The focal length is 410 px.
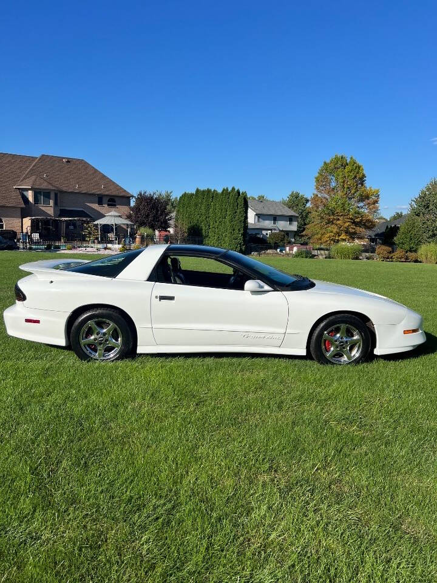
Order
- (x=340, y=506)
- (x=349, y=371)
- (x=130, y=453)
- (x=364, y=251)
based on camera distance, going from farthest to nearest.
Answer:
(x=364, y=251) > (x=349, y=371) > (x=130, y=453) > (x=340, y=506)

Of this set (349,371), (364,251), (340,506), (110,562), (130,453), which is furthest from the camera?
(364,251)

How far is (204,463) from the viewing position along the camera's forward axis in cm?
264

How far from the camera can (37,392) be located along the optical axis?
3688 mm

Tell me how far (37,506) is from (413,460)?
7.82 ft

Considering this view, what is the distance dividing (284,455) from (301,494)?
39 cm

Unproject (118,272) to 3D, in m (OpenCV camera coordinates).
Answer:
(-1.18, -0.22, 4.76)

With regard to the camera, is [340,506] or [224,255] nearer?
[340,506]

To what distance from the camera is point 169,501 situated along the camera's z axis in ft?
7.53

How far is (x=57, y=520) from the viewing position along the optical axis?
7.00 feet

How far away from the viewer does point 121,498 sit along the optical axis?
230 cm

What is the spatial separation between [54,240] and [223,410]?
132 ft

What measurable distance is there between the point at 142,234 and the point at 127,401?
3951cm

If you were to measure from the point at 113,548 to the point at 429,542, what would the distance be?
1589 mm

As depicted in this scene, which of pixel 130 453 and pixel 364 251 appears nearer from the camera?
pixel 130 453

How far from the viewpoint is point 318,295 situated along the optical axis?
4715 mm

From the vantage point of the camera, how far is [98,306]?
4.62 m

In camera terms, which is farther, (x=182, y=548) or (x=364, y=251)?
(x=364, y=251)

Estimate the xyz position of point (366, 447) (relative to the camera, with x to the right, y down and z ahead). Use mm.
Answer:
(1065, 1121, 2924)

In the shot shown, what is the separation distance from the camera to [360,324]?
15.3 feet

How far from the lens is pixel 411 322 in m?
4.80

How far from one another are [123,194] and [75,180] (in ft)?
19.7

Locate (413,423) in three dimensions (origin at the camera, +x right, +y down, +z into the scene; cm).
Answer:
(159, 108, 332)
